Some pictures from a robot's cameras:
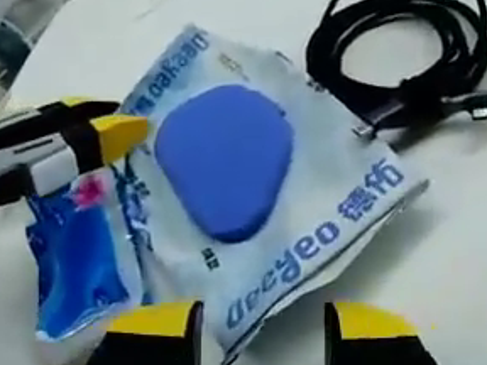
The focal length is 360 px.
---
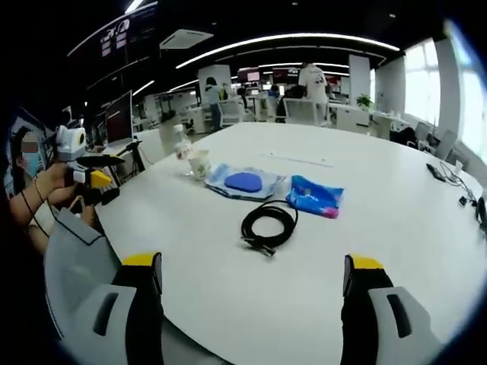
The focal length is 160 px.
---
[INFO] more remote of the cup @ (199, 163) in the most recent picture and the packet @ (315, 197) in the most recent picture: cup
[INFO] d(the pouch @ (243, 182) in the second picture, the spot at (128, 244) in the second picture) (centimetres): 35
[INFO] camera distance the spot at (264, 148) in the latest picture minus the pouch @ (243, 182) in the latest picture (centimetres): 24
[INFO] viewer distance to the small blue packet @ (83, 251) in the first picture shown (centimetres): 20
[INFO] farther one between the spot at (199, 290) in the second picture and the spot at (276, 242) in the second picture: spot at (276, 242) in the second picture
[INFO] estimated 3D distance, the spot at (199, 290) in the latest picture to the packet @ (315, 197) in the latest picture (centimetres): 31
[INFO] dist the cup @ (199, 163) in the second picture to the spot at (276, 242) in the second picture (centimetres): 32
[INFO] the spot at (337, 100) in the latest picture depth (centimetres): 431
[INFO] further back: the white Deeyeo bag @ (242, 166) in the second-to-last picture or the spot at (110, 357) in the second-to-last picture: white Deeyeo bag @ (242, 166) in the second-to-last picture
